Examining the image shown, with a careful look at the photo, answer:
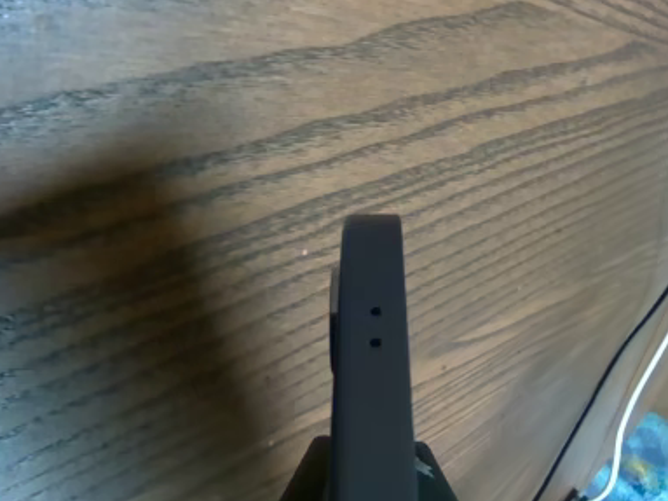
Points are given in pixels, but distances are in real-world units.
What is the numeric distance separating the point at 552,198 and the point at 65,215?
0.189 m

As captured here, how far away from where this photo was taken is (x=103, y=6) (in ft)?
0.276

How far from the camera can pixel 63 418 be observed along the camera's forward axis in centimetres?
10.8

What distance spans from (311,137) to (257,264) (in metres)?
0.030

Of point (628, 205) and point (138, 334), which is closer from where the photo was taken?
point (138, 334)

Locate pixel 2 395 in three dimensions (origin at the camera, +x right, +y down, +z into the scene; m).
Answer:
(-0.055, 0.024, 0.098)

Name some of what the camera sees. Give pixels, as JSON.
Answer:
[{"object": "phone", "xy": [374, 370]}]

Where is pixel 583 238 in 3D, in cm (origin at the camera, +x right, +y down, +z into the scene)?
(12.7, -0.6, 27.9)

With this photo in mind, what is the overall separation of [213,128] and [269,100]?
0.51 inches

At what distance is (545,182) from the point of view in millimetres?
216

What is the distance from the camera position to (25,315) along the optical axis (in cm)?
9.5

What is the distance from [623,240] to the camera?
1.097ft

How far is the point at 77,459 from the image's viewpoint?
0.115 m

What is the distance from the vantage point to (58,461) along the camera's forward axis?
0.366ft

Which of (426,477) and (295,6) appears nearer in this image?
(426,477)

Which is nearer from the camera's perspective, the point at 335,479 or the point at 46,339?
the point at 335,479

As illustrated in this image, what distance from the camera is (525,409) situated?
0.336 meters

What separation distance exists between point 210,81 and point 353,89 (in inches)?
1.40
